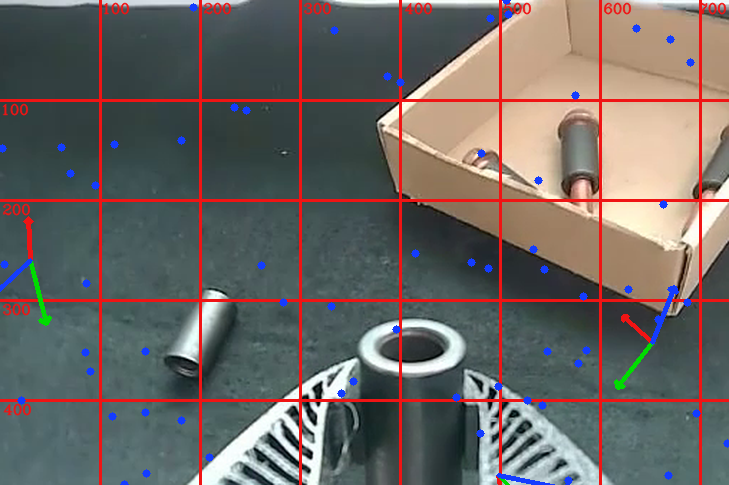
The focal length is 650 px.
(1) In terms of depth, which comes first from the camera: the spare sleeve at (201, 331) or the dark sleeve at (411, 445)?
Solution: The dark sleeve
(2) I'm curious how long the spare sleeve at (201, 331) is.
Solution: About 4.2 cm
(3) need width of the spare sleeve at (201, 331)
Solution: About 2.0 cm
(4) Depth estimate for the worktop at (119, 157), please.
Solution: About 43.9 cm
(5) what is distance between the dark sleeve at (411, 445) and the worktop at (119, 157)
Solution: About 39.6 cm
